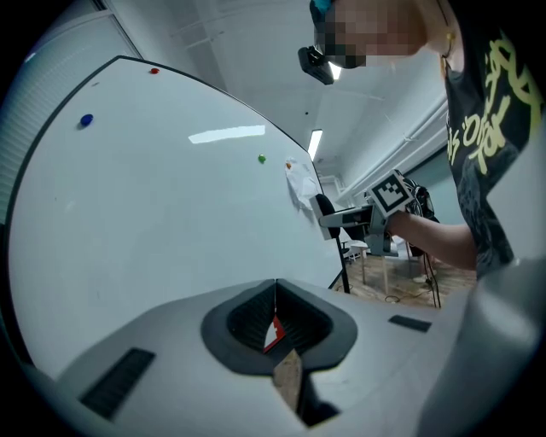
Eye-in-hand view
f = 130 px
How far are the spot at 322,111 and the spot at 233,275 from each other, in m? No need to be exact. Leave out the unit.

3.01

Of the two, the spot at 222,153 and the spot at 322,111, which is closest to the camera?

spot at 222,153

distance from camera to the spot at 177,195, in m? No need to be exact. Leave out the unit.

0.21

